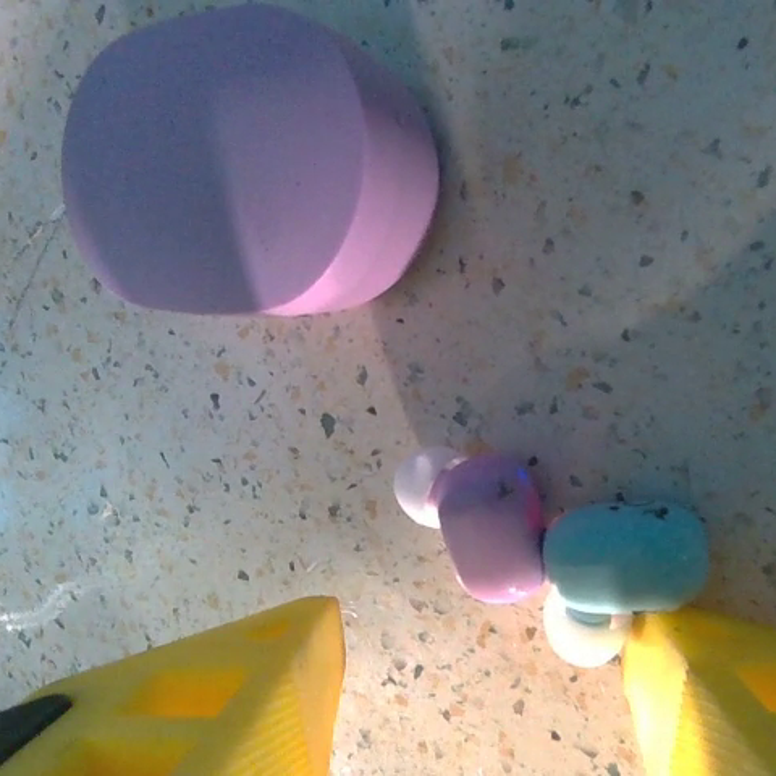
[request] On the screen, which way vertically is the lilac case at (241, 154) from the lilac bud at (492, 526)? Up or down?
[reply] up
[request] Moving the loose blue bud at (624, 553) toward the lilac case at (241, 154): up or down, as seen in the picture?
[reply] up
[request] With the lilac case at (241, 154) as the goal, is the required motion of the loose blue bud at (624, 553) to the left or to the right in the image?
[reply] left
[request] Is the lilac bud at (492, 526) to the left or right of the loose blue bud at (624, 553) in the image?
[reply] left
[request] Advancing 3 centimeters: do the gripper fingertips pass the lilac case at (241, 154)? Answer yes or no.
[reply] yes
